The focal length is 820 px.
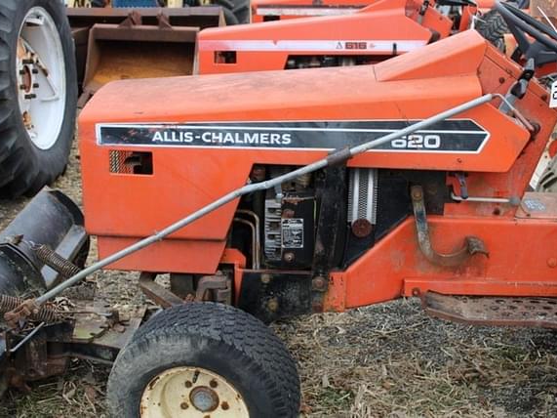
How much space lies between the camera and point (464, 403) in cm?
332

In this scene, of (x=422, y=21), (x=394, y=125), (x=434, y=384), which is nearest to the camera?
(x=394, y=125)

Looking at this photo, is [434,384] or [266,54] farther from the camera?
[266,54]

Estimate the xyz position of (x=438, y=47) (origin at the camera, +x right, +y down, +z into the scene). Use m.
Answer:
(0.60, -0.61, 3.08)

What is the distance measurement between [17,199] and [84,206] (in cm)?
270

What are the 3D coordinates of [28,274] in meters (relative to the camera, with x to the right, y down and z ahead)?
(-1.03, 0.27, 3.39)

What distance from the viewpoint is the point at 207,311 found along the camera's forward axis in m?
2.73

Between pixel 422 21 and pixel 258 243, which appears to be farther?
pixel 422 21

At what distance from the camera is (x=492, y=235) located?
2986 mm

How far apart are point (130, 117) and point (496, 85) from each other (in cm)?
130

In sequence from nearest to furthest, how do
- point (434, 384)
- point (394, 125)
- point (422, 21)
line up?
point (394, 125), point (434, 384), point (422, 21)

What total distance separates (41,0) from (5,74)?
2.77 feet

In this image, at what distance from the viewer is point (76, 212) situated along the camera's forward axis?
3935 millimetres

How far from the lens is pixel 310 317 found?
159 inches

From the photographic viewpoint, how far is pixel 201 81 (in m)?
3.35

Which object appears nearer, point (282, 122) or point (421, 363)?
point (282, 122)

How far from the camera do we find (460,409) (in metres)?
3.28

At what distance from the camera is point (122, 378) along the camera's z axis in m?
2.71

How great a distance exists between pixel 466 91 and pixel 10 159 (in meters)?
3.19

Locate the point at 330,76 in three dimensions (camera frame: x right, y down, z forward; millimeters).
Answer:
(204, -522, 3234)

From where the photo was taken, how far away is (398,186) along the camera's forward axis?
9.71ft

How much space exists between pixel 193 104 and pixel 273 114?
0.31 m

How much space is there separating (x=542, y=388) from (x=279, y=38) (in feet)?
10.4
